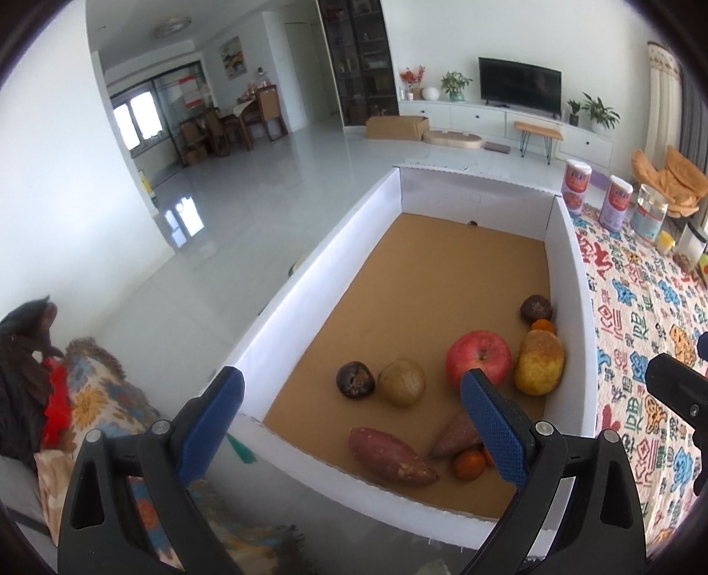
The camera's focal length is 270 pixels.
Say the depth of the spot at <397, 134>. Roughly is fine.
251 cm
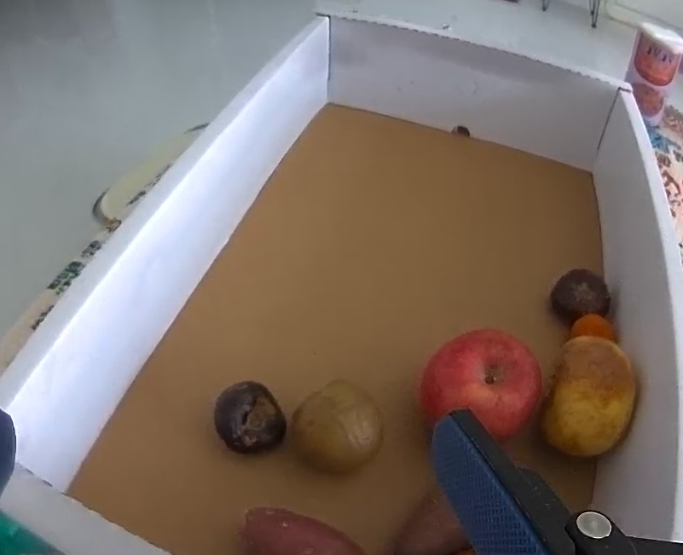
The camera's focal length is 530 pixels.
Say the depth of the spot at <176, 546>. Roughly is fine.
24 cm
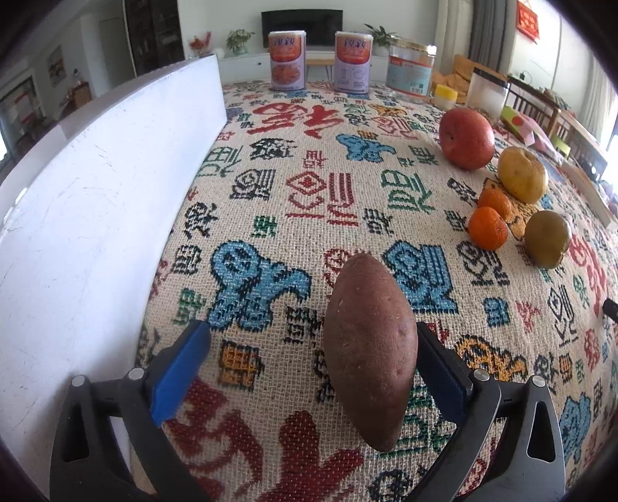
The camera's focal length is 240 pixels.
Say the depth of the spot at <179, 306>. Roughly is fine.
12 cm
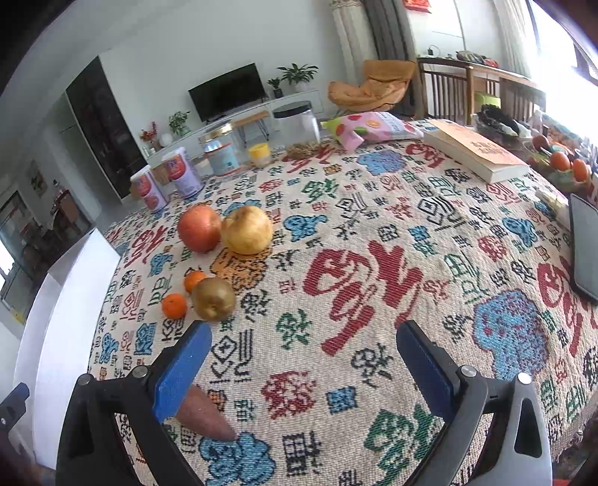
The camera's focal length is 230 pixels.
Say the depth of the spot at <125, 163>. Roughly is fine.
234 cm
